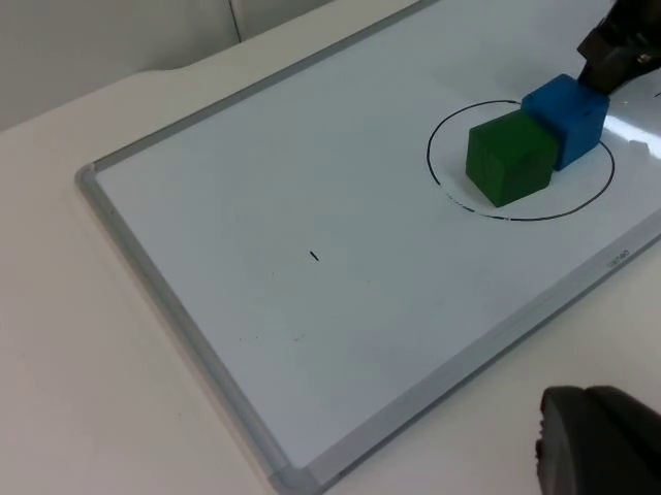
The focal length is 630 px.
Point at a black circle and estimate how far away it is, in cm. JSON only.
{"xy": [494, 217], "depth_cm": 51.2}
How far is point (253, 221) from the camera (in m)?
0.540
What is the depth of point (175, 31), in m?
0.721
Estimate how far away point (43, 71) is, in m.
0.665
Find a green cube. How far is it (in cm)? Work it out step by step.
Pixel: (512, 152)
Edge pixels: (468, 175), (555, 139)
Size in the image = sqrt((555 - 468)^2 + (175 - 139)^2) = 94 px
Physical size: about 7.3 cm
Depth = focal length * physical size / size in the image = 630 * 7.3 / 94 = 48.9 cm
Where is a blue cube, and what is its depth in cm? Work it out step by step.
Pixel: (570, 108)
Edge pixels: (549, 81), (591, 149)
Size in the image = sqrt((591 - 549)^2 + (149 - 81)^2) = 80 px
Physical size: about 6.6 cm
Depth = focal length * physical size / size in the image = 630 * 6.6 / 80 = 52.0 cm
